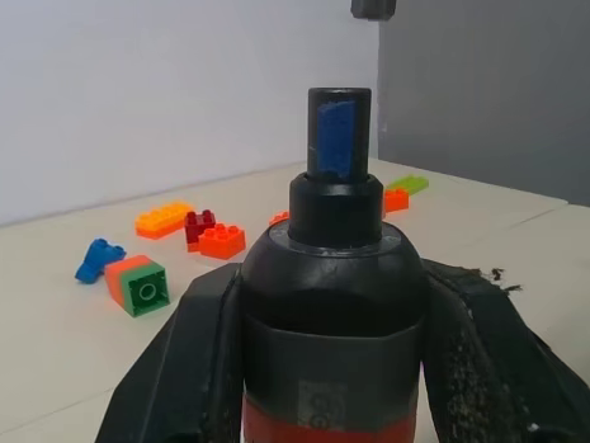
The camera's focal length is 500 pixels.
**Question:** How far does the camera sit from the spot at 149,189 in inches? Digits only.
**Answer:** 26.6

**Question:** How far does the camera sit from the spot at 278,229 in inches? Digits only.
**Answer:** 3.6

**Question:** How far does the camera sit from the spot at 116,221 in inches? Digits only.
**Answer:** 23.0

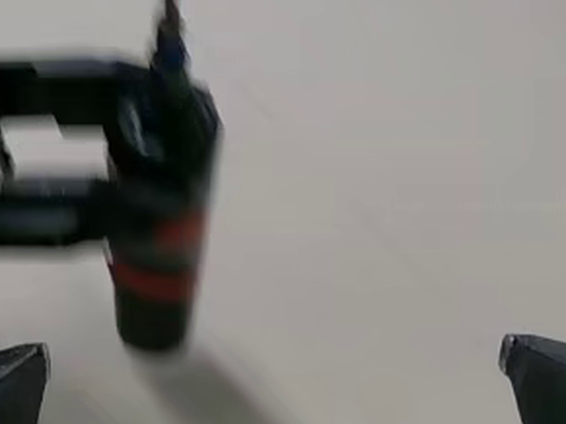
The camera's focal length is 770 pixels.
**Question:** How far does the camera sit from the spot at 131,316 in inches? Digits only.
**Answer:** 11.2

**Question:** How far does the camera sit from the spot at 308,399 in inches? Digits only.
**Answer:** 13.4

**Question:** How far does the camera sit from the spot at 0,388 in inches? Digits only.
**Answer:** 3.1

